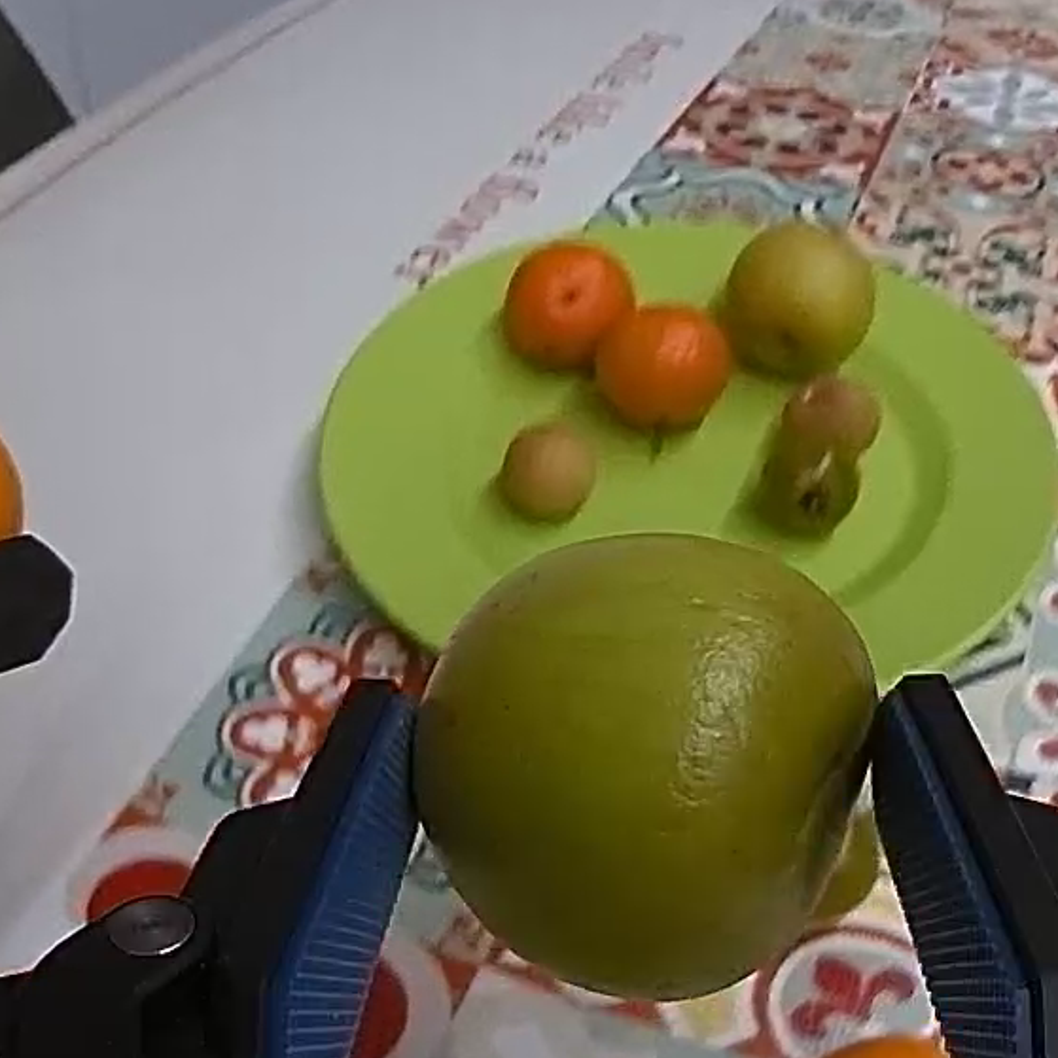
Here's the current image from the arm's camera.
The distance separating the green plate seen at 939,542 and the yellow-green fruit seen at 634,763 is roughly 23.4cm.
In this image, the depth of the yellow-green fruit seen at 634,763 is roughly 9.8cm.
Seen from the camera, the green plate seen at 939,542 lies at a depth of 31.7cm.
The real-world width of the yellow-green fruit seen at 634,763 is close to 4.2cm.
